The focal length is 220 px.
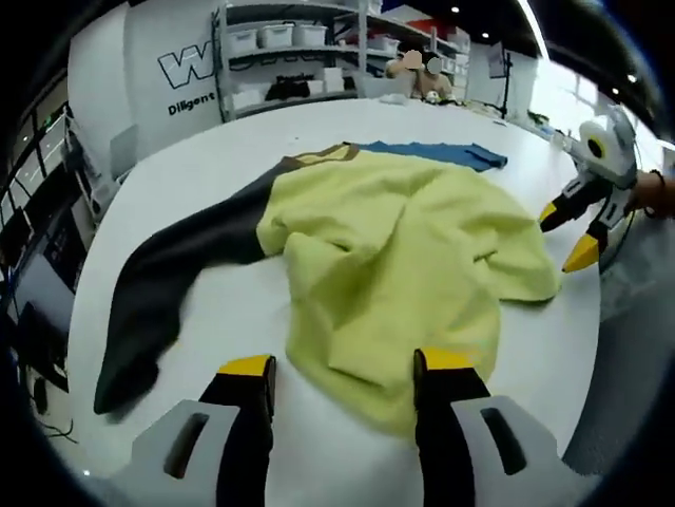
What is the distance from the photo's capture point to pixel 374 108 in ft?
2.493

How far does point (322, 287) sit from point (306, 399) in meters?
0.068

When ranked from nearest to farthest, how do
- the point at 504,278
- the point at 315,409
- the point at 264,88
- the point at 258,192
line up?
the point at 315,409 < the point at 504,278 < the point at 258,192 < the point at 264,88

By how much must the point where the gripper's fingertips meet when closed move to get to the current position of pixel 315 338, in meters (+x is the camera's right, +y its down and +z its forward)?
(-0.014, 0.000, 0.003)

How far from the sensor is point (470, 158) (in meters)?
0.359

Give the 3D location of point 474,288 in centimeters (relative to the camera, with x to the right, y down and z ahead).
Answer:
(9.6, 2.6, 14.3)

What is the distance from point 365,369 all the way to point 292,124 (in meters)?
0.634

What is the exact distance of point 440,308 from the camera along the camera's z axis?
0.452 feet

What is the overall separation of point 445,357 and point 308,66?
314.5cm

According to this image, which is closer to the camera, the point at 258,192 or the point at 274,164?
the point at 258,192

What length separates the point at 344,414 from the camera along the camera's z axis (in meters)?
0.099

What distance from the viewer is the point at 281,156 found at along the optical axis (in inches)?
13.88

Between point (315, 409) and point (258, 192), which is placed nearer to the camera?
point (315, 409)

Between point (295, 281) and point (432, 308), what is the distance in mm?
92

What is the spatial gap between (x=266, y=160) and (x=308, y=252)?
0.934ft

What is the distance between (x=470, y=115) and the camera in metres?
0.948

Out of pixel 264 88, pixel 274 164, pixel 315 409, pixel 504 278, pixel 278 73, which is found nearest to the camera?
pixel 315 409

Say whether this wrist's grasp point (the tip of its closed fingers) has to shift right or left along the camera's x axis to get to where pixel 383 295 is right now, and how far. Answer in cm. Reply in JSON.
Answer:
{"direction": "right", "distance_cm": 3.0}

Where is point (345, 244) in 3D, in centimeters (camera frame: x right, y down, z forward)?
(0.2, -0.6, 15.4)

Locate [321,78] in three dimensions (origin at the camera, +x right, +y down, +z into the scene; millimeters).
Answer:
(-238, -1925, 1910)

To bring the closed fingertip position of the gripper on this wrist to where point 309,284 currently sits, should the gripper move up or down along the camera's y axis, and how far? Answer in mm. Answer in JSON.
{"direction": "up", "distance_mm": 32}

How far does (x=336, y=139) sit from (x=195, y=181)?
0.282m

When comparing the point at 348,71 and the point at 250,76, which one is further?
the point at 348,71

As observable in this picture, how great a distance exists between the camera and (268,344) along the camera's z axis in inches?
5.10

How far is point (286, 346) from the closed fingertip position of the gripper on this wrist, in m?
0.034

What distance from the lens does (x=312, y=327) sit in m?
0.130

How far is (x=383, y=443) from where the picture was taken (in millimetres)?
86
